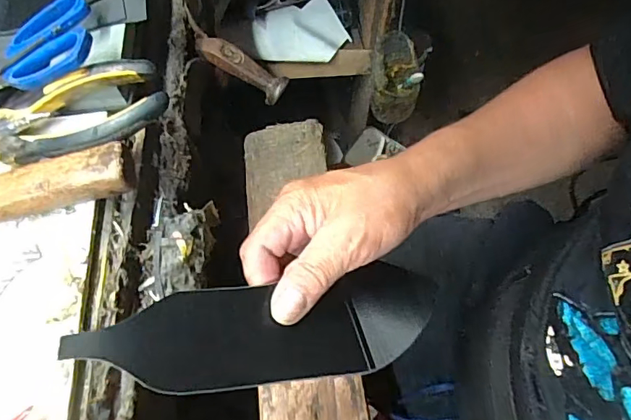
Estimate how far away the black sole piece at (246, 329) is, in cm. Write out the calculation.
Opposite edges: (58, 358), (434, 301)
Physical size ≈ 22.1 cm
Size in the image = √((434 - 58)² + (358 - 301)²) = 380 px
Focal length ≈ 480 px
Distance = focal length · physical size / size in the image = 480 · 22.1 / 380 = 27.9 cm
